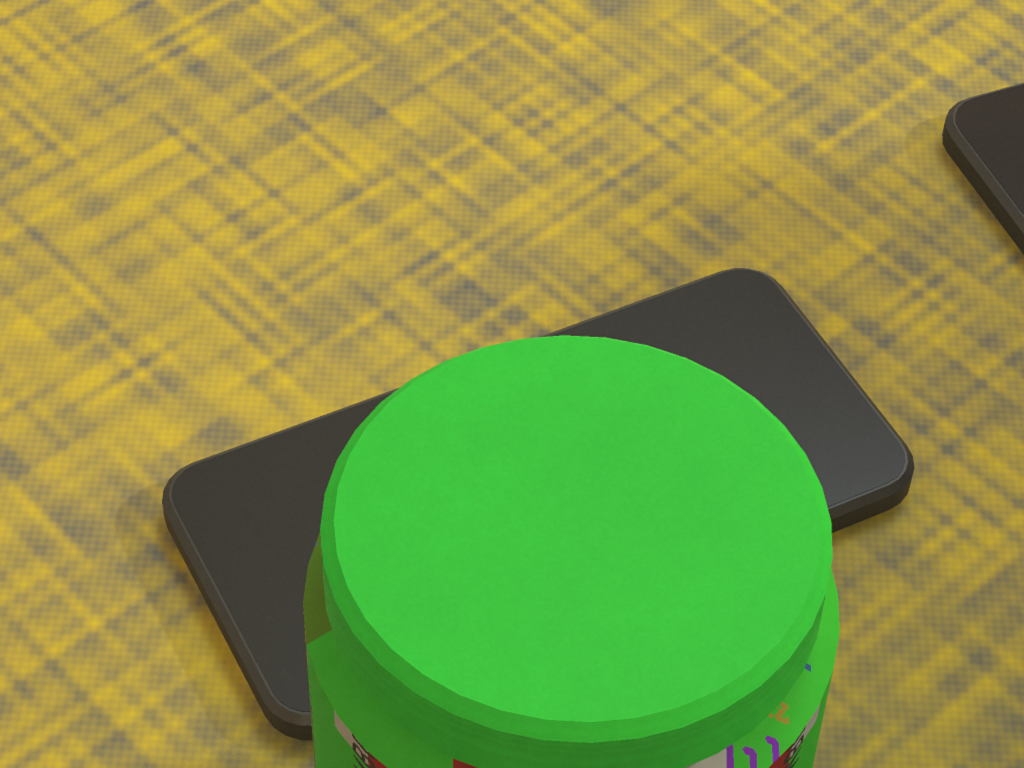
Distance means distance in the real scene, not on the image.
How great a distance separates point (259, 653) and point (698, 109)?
186 mm

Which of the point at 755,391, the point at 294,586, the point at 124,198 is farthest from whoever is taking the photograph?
the point at 124,198

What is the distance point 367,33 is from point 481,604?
27.7 centimetres

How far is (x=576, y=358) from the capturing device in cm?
37.4

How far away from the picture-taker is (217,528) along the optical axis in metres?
0.484

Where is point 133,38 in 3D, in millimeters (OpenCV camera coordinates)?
(-91, -83, 590)

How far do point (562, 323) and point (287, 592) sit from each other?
96 mm

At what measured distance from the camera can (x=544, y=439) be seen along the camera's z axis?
0.364 m

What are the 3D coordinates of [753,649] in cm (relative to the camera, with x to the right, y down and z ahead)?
(3.3, 3.7, 34.0)

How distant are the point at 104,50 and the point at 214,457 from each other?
137mm

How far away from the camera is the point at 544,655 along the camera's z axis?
338 millimetres

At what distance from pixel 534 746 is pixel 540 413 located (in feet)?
0.184

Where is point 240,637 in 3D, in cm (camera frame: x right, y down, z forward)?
(-5.2, 4.8, 46.7)

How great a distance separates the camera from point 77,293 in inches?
21.08

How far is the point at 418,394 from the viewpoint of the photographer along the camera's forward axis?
1.210 ft

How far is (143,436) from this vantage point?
50.9 cm

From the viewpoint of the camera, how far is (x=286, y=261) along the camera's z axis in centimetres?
54.3

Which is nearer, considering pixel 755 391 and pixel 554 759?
pixel 554 759

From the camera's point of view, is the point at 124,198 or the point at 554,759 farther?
the point at 124,198

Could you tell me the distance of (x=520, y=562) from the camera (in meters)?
0.349

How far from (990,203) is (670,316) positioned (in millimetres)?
85

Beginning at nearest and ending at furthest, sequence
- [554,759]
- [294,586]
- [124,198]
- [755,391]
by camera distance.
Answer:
[554,759] → [294,586] → [755,391] → [124,198]

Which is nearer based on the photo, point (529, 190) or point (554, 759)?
point (554, 759)
